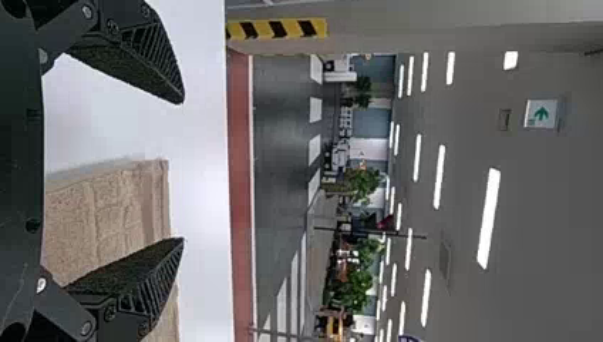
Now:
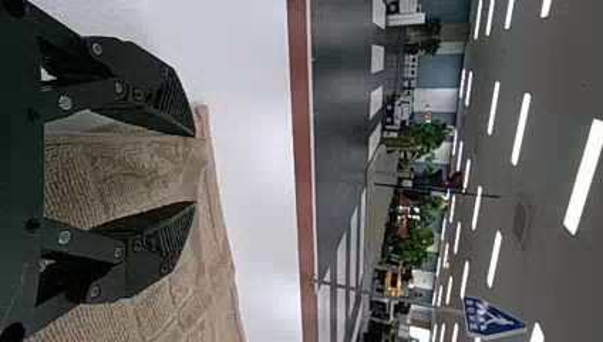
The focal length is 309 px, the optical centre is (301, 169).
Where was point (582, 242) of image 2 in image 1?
[493, 276]
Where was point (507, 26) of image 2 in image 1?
[423, 89]
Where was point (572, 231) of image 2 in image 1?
[483, 266]
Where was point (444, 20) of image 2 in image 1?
[373, 79]
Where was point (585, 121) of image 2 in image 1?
[485, 169]
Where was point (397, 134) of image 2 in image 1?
[335, 180]
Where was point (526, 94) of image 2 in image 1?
[442, 146]
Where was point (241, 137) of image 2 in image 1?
[184, 178]
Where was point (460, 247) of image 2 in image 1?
[396, 288]
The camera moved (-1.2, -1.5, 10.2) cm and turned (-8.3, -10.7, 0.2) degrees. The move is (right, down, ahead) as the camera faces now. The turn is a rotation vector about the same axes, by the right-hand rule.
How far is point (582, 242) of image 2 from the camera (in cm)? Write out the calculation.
In image 1: (493, 276)
Lens distortion: small
Corrected for the turn = (493, 276) rotated by (8.3, 10.7, -0.2) degrees = (574, 239)
Parallax in x = 574 - 582 = -8 px, too small to triangulate
Depth: about 316.7 cm
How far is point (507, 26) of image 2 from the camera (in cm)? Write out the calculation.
In image 1: (423, 89)
Lens distortion: small
Corrected for the turn = (423, 89) rotated by (8.3, 10.7, -0.2) degrees = (505, 27)
Parallax in x = 505 - 507 = -2 px, too small to triangulate
Depth: about 686.7 cm
